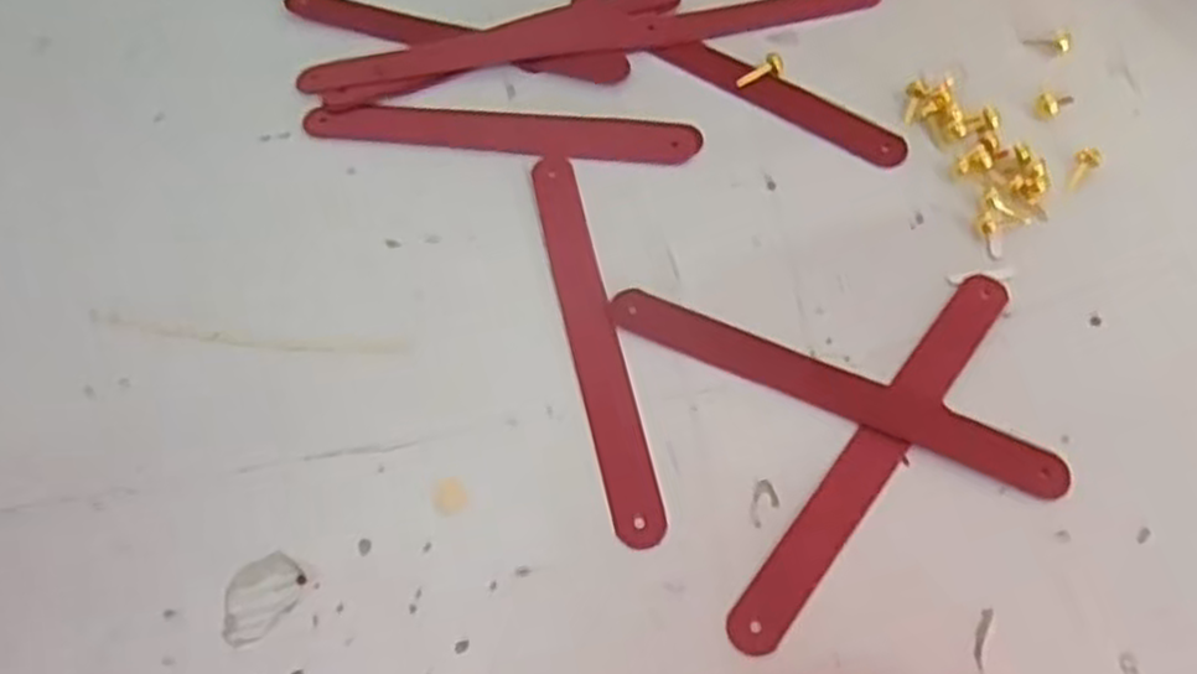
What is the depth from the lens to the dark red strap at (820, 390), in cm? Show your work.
Edges: (616, 296), (1070, 480)
Physical size parallel to the image plane ≈ 13.8 cm
Size in the image = √((1070 - 616)² + (480 - 296)²) = 490 px
Focal length ≈ 930 px
Depth = focal length × physical size / size in the image = 930 × 13.8 / 490 = 26.2 cm
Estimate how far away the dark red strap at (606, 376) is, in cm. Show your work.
Edges: (547, 156), (646, 549)
Physical size parallel to the image plane ≈ 12.0 cm
Size in the image = √((646 - 547)² + (549 - 156)²) = 405 px
Depth = focal length × physical size / size in the image = 930 × 12.0 / 405 = 27.6 cm
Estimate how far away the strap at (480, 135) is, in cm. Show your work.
Edges: (305, 118), (703, 145)
Physical size parallel to the image plane ≈ 13.4 cm
Size in the image = √((703 - 305)² + (145 - 118)²) = 399 px
Depth = focal length × physical size / size in the image = 930 × 13.4 / 399 = 31.2 cm
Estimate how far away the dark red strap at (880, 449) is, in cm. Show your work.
Edges: (998, 280), (739, 650)
Physical size parallel to the image plane ≈ 12.2 cm
Size in the image = √((998 - 739)² + (650 - 280)²) = 452 px
Depth = focal length × physical size / size in the image = 930 × 12.2 / 452 = 25.1 cm
